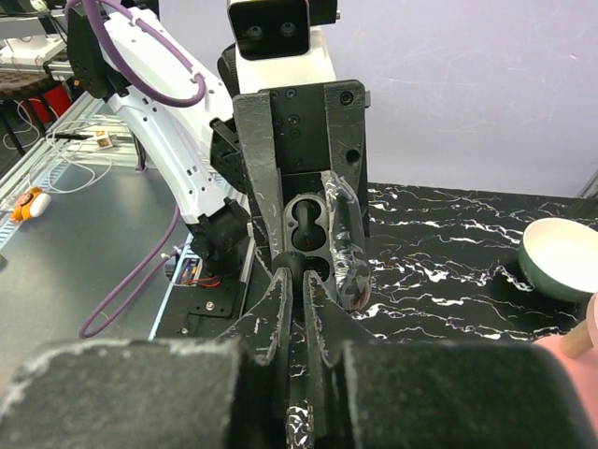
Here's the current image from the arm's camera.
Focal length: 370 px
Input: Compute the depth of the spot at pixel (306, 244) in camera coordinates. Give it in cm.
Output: 17.0 centimetres.
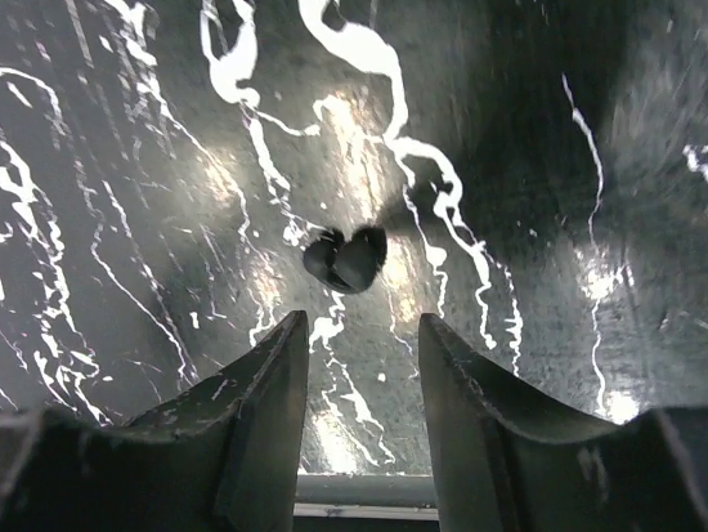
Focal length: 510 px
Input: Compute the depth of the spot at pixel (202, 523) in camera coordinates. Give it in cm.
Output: 6.1 centimetres.
